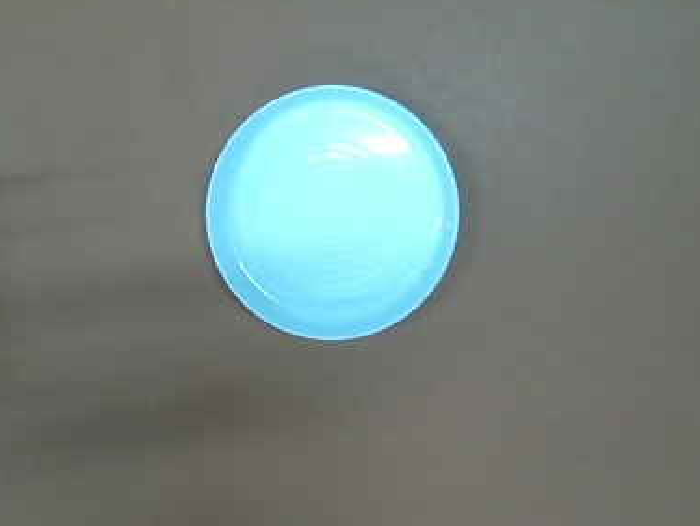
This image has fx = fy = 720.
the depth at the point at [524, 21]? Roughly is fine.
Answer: ~21 inches
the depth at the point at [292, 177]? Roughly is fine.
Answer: ~21 inches
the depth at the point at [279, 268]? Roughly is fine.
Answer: ~22 inches
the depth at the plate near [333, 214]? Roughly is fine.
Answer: ~21 inches
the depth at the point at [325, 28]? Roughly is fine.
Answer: ~21 inches
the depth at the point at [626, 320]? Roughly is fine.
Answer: ~22 inches
